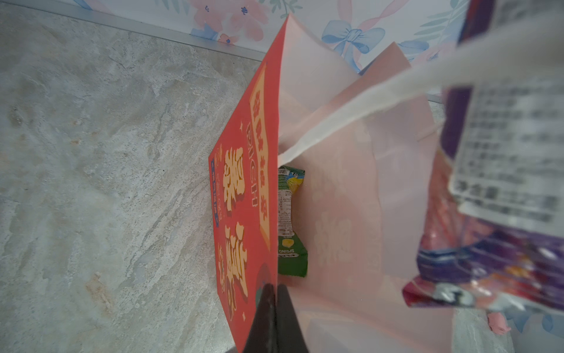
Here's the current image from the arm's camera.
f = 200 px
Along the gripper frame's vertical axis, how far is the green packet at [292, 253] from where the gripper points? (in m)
down 0.121
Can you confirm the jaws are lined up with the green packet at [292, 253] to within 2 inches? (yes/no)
No
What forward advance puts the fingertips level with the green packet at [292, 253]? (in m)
0.144
